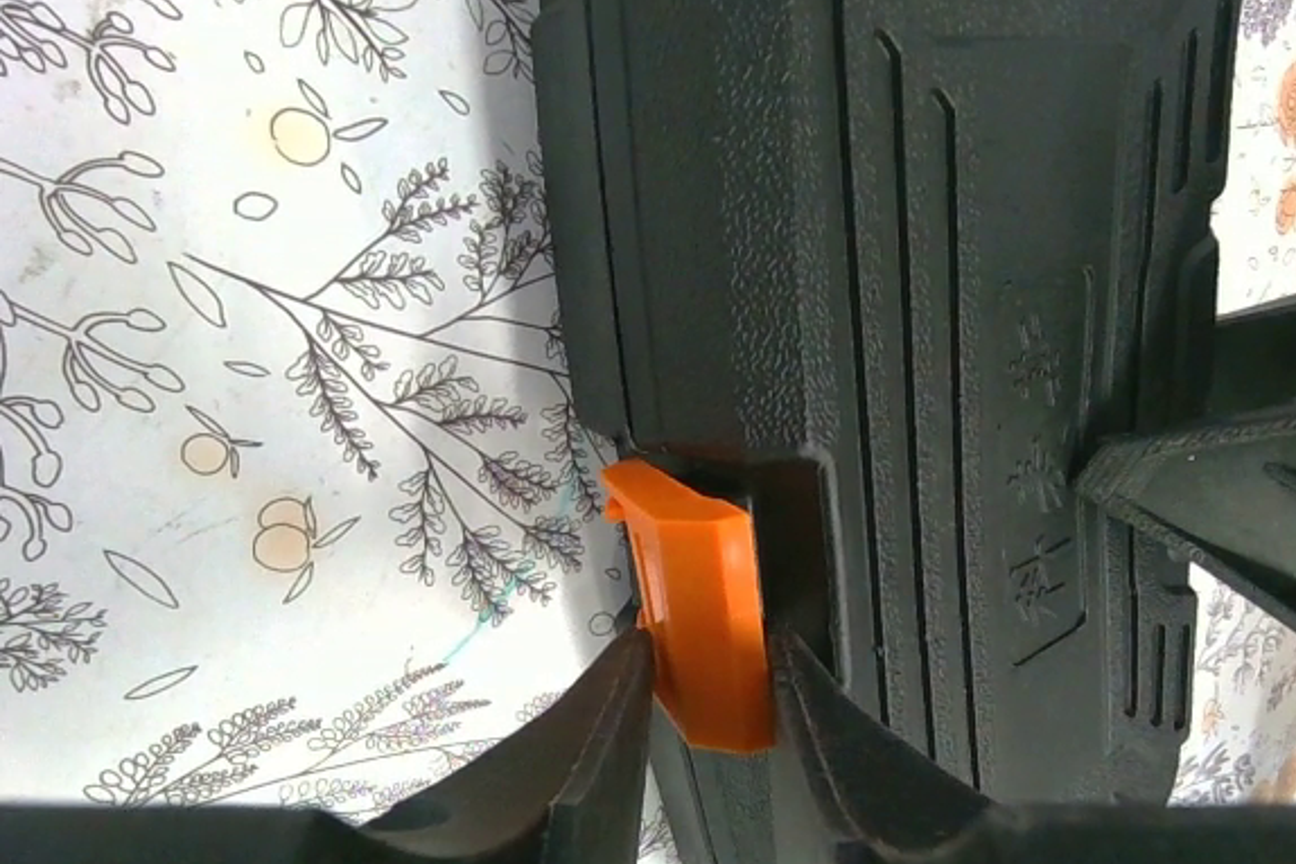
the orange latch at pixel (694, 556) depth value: 5 in.
